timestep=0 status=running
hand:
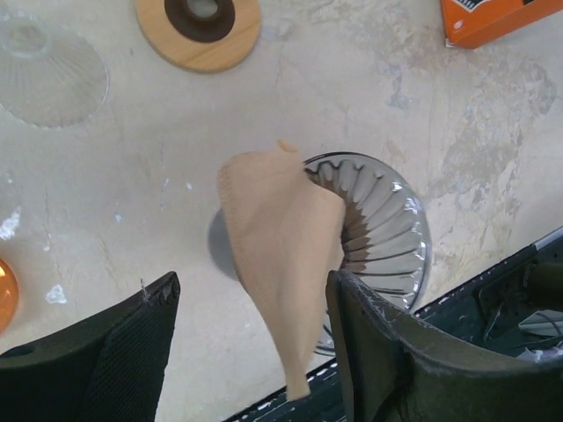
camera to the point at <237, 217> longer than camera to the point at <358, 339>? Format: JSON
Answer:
{"value": true}
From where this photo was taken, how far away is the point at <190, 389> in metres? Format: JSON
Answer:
{"value_m": 0.364}
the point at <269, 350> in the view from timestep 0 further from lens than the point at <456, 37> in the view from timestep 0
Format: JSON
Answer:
{"value": false}
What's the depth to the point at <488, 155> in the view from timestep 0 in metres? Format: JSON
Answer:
{"value_m": 0.506}
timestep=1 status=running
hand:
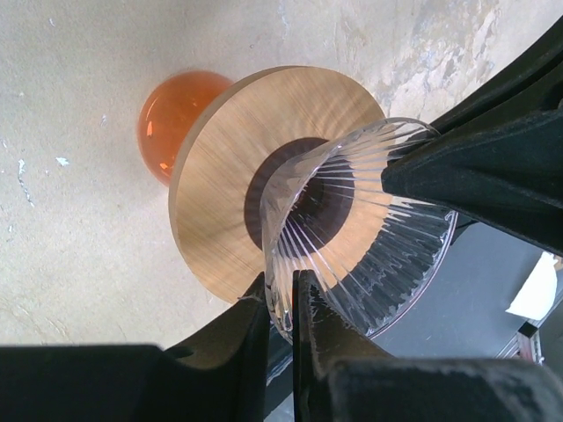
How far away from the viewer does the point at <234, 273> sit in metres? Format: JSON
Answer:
{"value_m": 0.177}
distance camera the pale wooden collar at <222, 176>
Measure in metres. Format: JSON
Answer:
{"value_m": 0.157}
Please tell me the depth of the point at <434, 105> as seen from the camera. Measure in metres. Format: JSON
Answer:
{"value_m": 0.403}
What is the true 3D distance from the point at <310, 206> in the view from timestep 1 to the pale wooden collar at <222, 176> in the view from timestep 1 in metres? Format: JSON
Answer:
{"value_m": 0.054}
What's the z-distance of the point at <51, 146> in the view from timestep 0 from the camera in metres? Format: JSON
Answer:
{"value_m": 0.330}
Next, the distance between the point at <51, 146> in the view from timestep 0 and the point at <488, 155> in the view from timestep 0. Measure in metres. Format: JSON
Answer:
{"value_m": 0.513}
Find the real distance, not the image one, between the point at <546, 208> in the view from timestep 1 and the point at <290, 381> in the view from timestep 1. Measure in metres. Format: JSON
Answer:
{"value_m": 0.370}
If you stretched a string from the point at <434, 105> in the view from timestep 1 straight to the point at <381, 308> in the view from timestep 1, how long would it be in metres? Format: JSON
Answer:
{"value_m": 0.303}
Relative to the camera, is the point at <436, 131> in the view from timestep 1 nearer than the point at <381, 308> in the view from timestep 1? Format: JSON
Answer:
{"value": true}
